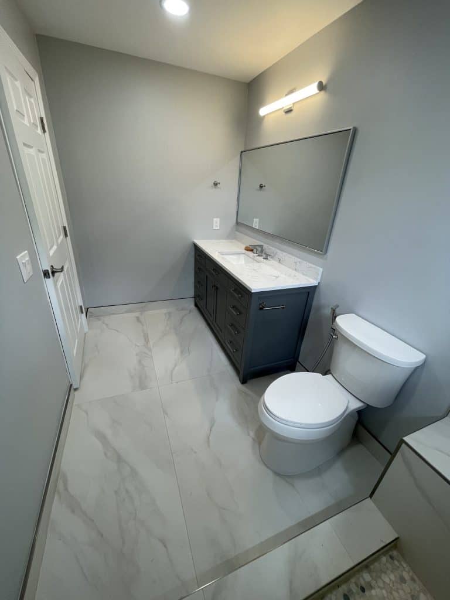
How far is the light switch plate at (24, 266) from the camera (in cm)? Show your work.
Edge pixels: (21, 252), (29, 279)
True size ≈ 13.5 cm
Apparent size = √((29 − 21)² + (279 − 252)²) = 28 px
Focal length ≈ 250 px
Depth = focal length × true size / apparent size = 250 × 13.5 / 28 = 120.5 cm
